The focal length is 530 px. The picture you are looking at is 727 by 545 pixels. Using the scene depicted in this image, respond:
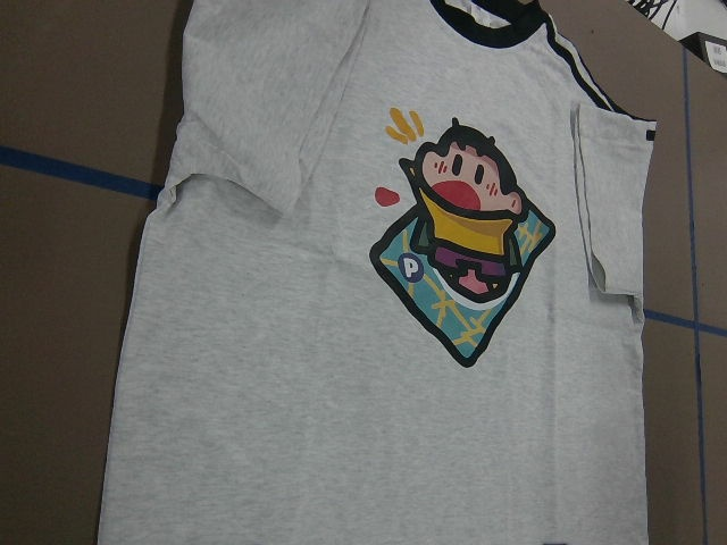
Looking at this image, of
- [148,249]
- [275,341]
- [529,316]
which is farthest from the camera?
[529,316]

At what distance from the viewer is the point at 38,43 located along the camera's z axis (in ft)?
0.991

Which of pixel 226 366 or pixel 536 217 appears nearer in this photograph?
pixel 226 366

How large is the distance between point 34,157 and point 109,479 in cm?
18.4

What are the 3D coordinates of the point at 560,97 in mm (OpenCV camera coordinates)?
(209, -191, 563)

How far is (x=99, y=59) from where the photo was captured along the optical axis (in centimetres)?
31.9

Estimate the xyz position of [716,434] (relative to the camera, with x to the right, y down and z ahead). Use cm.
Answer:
(43.8, 19.8, 65.4)

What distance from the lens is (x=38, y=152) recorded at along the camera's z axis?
0.295 metres

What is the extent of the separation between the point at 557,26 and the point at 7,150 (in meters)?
0.546

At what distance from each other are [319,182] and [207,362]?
0.153 metres

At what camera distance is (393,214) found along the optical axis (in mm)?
425

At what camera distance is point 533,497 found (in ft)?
1.529

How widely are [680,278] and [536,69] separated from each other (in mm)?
325

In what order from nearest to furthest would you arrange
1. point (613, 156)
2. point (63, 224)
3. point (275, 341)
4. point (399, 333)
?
point (63, 224) < point (275, 341) < point (399, 333) < point (613, 156)

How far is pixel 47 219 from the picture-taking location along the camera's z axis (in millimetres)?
292

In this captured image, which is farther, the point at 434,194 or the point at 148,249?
the point at 434,194

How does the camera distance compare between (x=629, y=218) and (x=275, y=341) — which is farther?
(x=629, y=218)

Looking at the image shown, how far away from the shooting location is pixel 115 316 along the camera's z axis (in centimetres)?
30.5

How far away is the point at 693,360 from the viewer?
2.123ft

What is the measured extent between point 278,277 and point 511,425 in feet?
0.821

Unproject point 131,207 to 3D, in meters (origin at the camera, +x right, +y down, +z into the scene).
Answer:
(-0.140, -0.041, 0.318)

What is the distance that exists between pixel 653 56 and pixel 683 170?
0.514 feet

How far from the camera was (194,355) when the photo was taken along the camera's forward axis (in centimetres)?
32.6
